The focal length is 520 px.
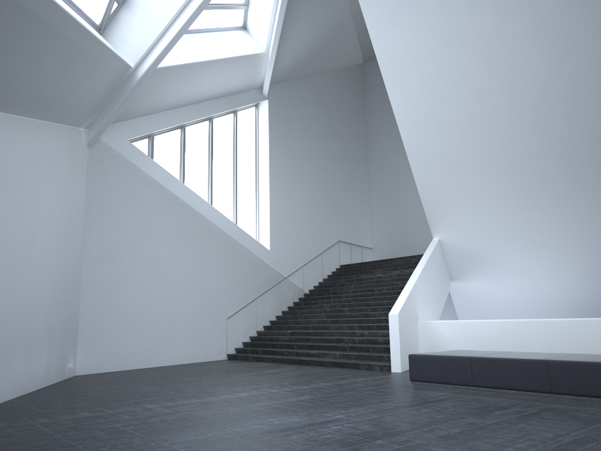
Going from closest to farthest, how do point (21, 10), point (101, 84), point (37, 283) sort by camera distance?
1. point (21, 10)
2. point (37, 283)
3. point (101, 84)

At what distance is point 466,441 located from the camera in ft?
16.0

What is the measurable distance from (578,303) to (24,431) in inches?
572

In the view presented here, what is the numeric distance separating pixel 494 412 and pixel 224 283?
452 inches

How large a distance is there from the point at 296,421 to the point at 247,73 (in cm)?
1383

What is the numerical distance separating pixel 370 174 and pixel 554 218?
46.4 feet

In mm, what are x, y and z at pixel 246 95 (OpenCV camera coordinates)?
(-1955, -4732, 18945)

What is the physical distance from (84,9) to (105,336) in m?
7.53

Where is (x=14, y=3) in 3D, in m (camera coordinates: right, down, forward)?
(-3.43, -2.67, 6.25)

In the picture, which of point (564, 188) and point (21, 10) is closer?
point (21, 10)

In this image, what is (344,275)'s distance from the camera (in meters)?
21.5

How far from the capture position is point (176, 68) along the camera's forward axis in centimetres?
1367

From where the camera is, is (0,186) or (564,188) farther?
(564,188)

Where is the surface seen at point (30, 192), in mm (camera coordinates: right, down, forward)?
(-4751, -584, 9170)

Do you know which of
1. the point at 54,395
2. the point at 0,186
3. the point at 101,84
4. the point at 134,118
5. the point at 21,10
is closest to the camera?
the point at 21,10

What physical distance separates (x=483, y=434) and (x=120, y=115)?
1191cm

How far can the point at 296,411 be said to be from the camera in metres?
6.73

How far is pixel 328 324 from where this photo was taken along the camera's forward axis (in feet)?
53.5

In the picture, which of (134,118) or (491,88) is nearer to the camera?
(491,88)

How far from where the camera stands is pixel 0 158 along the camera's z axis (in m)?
7.94

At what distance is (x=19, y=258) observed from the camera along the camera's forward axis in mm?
8684

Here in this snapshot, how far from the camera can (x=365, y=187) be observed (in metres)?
26.5

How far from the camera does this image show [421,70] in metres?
12.3
